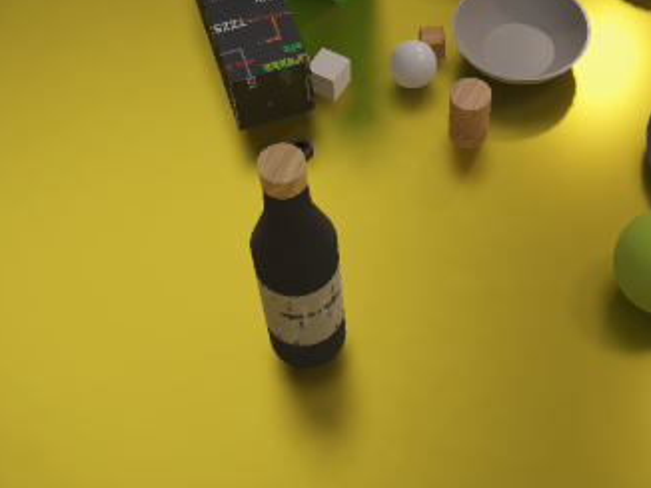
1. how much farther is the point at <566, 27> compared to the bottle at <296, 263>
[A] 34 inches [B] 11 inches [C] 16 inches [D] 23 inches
[B]
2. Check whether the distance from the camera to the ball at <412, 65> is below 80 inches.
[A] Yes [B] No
[A]
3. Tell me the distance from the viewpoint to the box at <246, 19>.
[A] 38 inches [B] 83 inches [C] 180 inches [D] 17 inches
[A]
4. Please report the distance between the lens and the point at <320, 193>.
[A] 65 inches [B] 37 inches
[B]
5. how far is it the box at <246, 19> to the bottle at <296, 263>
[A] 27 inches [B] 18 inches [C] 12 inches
[C]
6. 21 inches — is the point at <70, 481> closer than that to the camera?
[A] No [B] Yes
[A]
